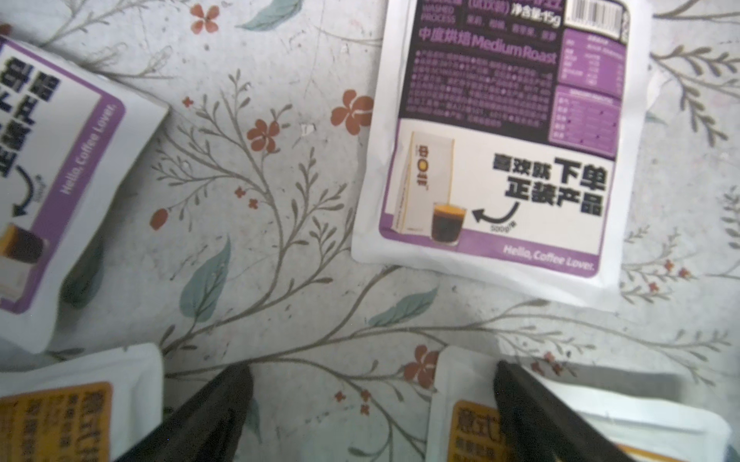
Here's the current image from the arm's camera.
Where does the purple label at column 96, row 133 lie vertically with respect to the gripper's line of approach, according to the wrist camera? (in centimeters) Leave out the unit. Positive means up.
Answer: +7.6
how far left or right do the fingers have to go to be in line with the purple label at column 96, row 133
(in centimeters) Leave out the unit. Count left as positive.
Answer: +9.4
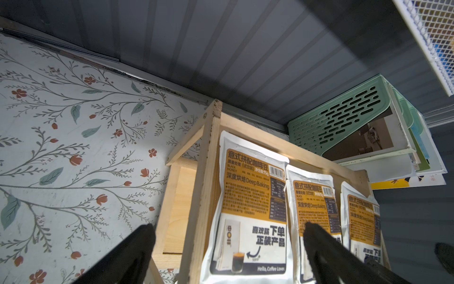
Where does the yellow-orange-label white coffee pouch at column 248, row 255 lie vertically with respect to the gripper's line of approach, according to the wrist camera? (in centimeters) Leave out the unit. Count up as positive.
Answer: -4.9
how far left or right do the fingers have to go to be in line with the yellow-orange-label white coffee pouch at column 248, row 255
(in centimeters) Leave out the unit. Positive means left.
Answer: -1.8
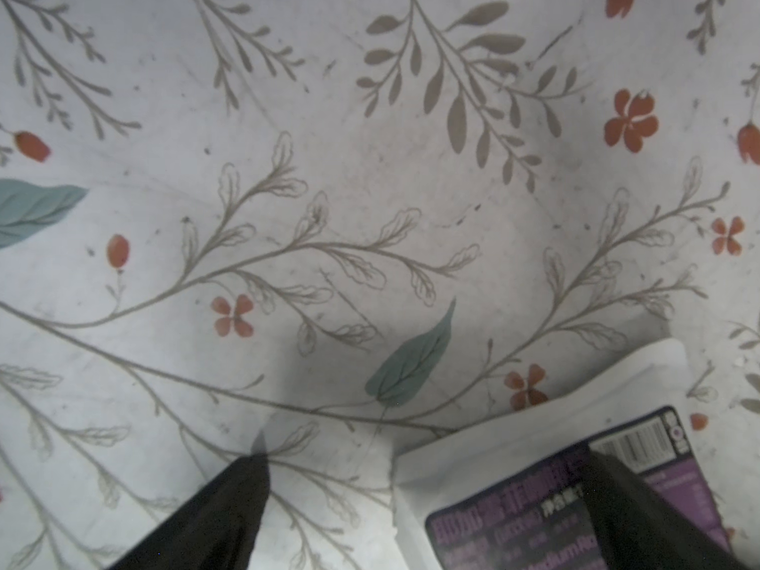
Where does the purple label lie vertically with respect to the gripper's line of approach, according to the wrist camera? (in centimeters) Leave out the unit. Use signs: + is up.
Answer: -1.3
how far left or right do the fingers have to go to be in line with the purple label
(in centimeters) Leave out the unit. Use signs: + is left.
Answer: -3.4
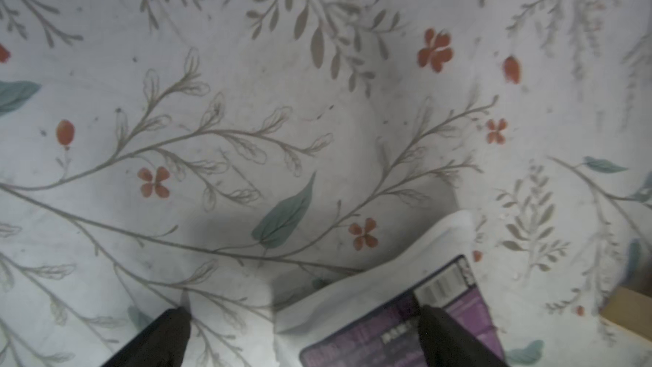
Where does the purple label lie vertically with respect to the gripper's line of approach, according to the wrist camera? (in centimeters) Leave out the unit. Use signs: + is up.
Answer: -1.5
how far left or right do the fingers have to go to be in line with the purple label
(in centimeters) Leave out the unit. Use signs: + is left.
Answer: -2.6
